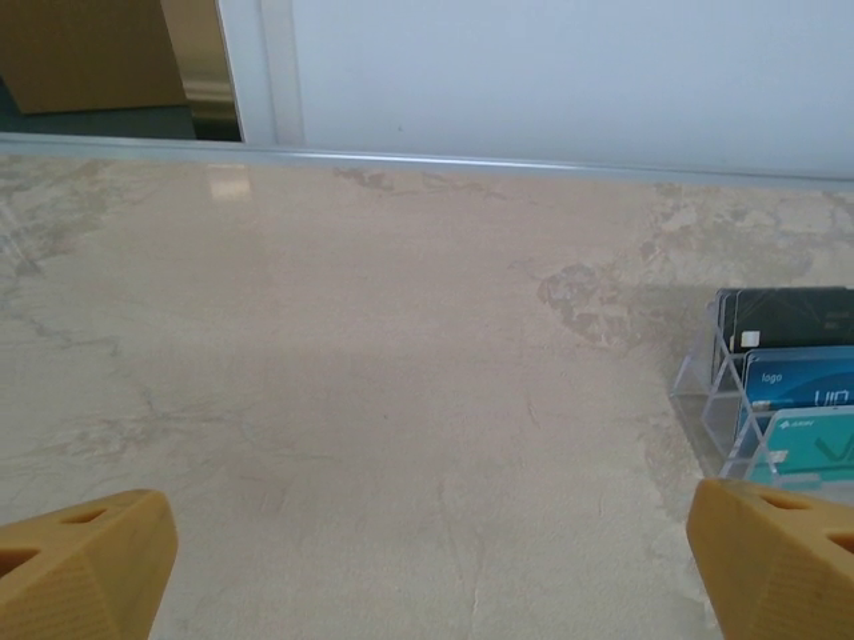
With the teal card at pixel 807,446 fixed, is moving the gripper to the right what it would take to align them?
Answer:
yes
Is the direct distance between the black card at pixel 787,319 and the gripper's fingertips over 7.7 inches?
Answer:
yes
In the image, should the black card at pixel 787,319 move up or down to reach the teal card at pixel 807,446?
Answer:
down
